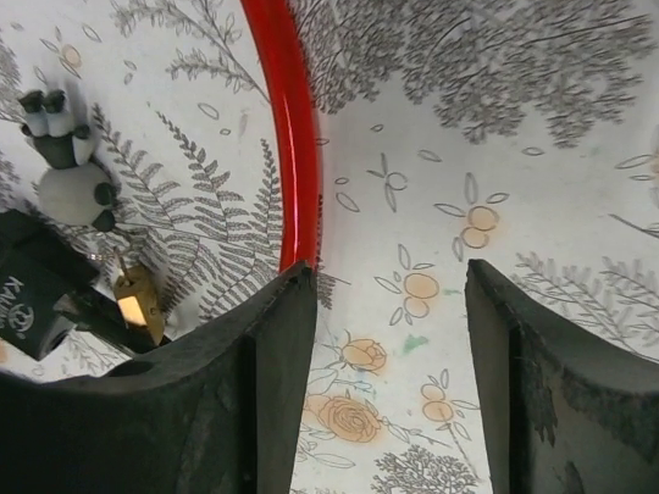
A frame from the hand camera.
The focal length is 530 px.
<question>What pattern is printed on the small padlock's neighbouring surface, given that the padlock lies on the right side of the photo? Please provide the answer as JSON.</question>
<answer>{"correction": "The padlock is on the left side of the photo, not the right.", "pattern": "flowers and leaves"}</answer>
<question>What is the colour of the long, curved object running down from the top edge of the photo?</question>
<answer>The long, curved object is red.</answer>
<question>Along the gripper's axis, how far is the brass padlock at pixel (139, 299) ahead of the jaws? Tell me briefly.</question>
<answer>3.0cm more.</answer>
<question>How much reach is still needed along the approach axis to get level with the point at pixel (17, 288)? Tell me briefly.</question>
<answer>The point at pixel (17, 288) is 3.4cm ahead.</answer>
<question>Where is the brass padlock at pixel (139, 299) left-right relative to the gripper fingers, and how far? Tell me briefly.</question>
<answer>10.5cm to the left, roughly.</answer>
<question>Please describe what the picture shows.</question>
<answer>Two dark gripper fingers extend over a pale surface patterned with flowers and leaves, on which lie a long red curved object, a small brass padlock, a black object with lettering and a small figure in black and pale tones.</answer>
